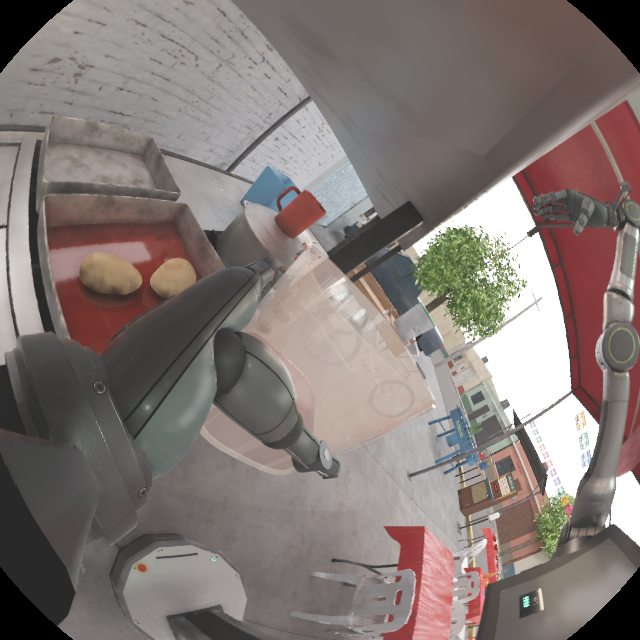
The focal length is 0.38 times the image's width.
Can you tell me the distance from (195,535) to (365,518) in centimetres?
168.2

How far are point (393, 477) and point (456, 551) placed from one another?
3.17 metres

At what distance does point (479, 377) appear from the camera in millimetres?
20088

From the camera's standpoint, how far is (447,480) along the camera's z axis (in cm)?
438.5

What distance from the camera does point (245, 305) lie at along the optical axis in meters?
0.11

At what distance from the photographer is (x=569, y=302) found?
162.8 cm

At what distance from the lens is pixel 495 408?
50.704 feet

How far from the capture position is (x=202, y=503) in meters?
0.92

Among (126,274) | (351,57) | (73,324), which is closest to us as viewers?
(351,57)

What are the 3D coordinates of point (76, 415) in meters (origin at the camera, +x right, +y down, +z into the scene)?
(-0.050, 0.020, 0.029)

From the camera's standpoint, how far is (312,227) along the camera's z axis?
621.4 centimetres

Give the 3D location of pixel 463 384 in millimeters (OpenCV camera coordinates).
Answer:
(14502, 6518, 21078)

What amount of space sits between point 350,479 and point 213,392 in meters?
2.45

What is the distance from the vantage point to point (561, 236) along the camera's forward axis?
1351 millimetres

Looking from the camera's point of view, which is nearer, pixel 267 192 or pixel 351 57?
pixel 351 57

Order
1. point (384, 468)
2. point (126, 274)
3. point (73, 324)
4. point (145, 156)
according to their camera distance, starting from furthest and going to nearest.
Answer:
point (384, 468), point (145, 156), point (126, 274), point (73, 324)

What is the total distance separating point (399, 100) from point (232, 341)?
0.16 m

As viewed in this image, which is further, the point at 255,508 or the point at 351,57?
the point at 255,508

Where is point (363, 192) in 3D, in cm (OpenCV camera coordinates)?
(124.0, -363.3, 621.4)

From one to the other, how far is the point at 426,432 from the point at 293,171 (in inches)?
226.13

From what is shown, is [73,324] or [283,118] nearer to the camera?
[73,324]

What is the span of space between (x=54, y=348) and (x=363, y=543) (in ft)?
8.40

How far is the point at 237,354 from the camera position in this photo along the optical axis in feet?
0.28
